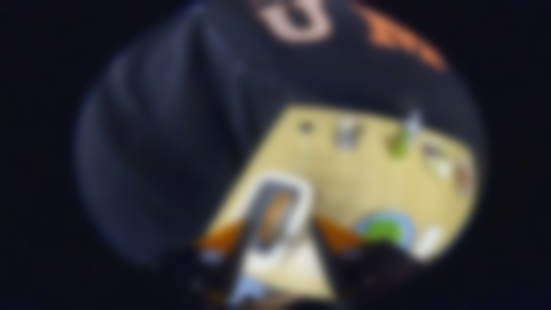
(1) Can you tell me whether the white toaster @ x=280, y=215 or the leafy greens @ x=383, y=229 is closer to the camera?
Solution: the white toaster
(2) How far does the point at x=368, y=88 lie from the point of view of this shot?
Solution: 448 millimetres
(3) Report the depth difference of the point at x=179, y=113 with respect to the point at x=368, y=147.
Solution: 91 millimetres
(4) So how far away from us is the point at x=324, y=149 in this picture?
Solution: 472 millimetres
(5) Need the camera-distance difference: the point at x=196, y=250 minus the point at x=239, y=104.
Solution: -694 millimetres
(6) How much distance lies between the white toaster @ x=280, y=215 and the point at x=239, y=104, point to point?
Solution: 784 millimetres
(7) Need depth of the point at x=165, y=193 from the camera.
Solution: 509 millimetres
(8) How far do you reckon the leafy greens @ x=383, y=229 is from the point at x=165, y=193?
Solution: 861 millimetres
